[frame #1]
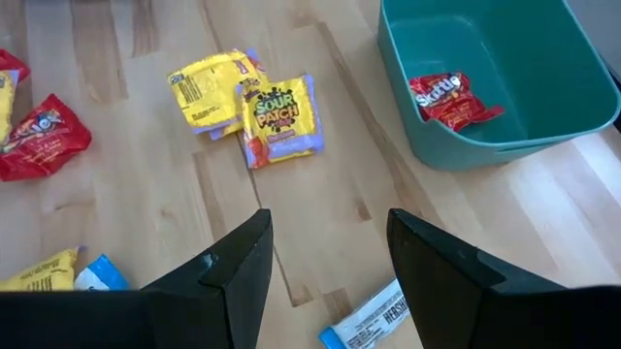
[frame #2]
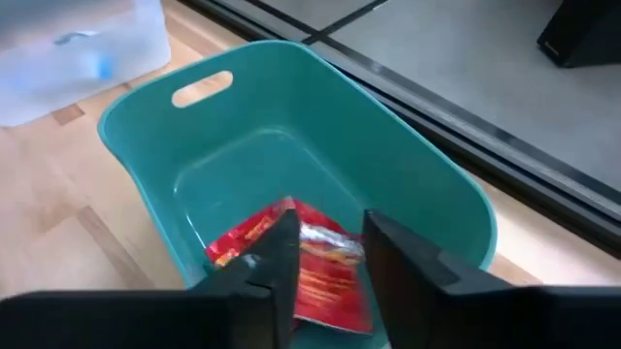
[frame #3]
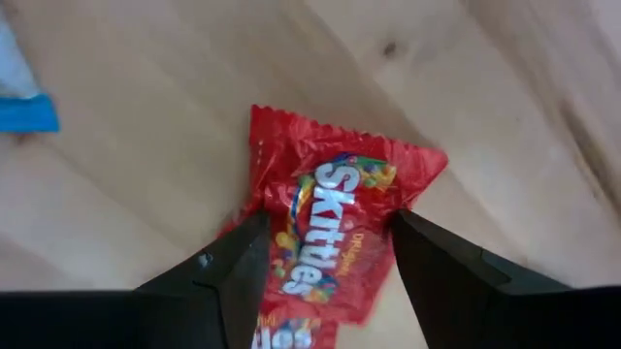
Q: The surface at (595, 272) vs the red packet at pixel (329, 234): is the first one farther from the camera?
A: yep
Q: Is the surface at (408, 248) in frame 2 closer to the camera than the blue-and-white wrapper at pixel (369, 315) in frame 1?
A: yep
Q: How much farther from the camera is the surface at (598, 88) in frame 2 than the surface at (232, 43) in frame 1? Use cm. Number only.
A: 135.9
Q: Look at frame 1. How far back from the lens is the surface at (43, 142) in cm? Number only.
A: 27.1
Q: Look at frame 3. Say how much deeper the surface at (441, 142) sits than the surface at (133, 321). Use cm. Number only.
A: 7.5
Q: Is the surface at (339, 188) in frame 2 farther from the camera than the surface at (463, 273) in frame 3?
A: yep
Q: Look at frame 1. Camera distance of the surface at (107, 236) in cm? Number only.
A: 26.0
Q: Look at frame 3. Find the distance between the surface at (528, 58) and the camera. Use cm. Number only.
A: 9.8
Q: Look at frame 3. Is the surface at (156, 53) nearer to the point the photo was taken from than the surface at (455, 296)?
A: nope
